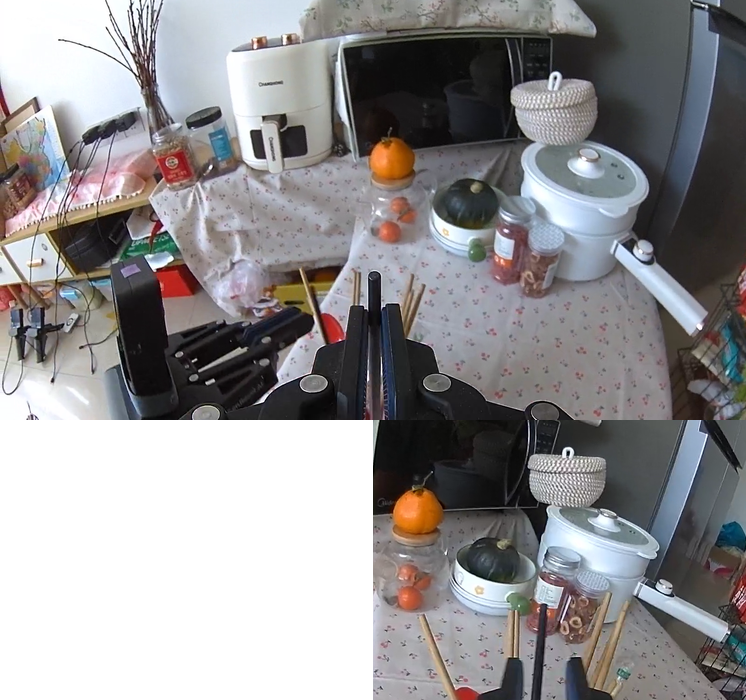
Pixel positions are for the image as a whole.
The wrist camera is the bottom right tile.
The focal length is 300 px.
The z-distance from the camera to the long handle at 686,610 is 55 centimeters.
In camera coordinates, the cherry-print table at 480,642 has a depth of 47 centimeters.
Side to side, the width of the dark squash at 495,573 is about 10 centimeters.
